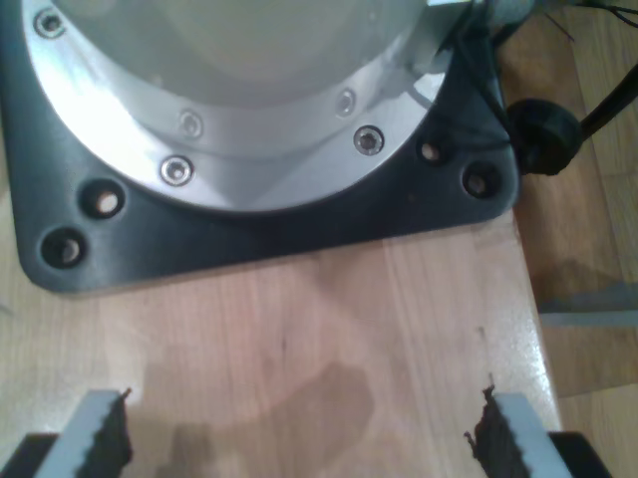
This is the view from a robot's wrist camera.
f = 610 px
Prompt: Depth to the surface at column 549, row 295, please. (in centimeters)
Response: 98.1 centimeters

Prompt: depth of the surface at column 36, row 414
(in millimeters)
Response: 170 millimeters

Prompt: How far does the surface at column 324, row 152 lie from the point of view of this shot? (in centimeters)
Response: 13.8 centimeters

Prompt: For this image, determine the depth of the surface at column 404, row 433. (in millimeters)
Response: 179 millimeters

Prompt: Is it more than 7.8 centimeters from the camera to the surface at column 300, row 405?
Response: Yes

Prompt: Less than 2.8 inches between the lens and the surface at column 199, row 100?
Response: No

